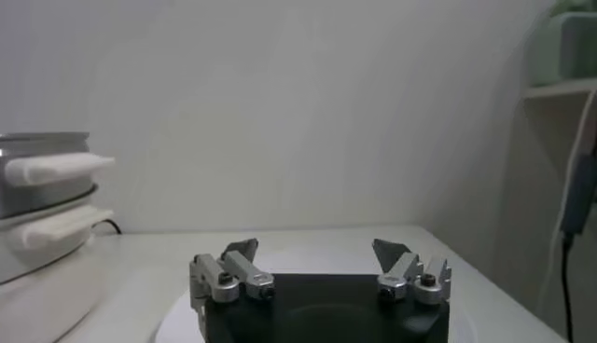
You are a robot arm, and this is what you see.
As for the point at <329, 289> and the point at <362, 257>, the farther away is the point at <362, 257>.
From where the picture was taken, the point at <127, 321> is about 14 in away.
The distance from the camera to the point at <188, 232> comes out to 26 in.
